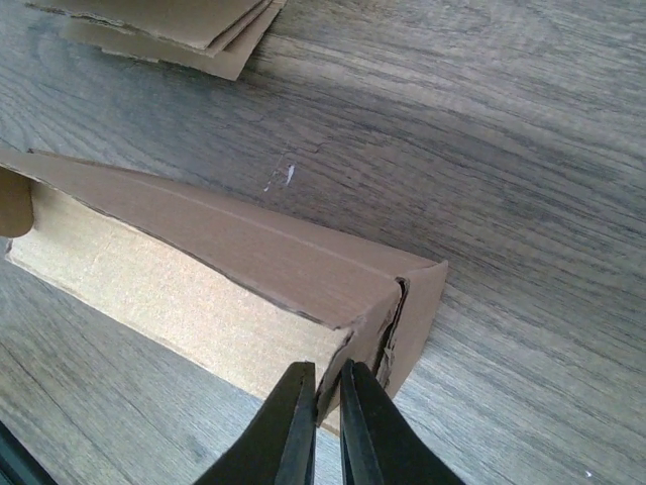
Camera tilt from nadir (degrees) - 21 degrees
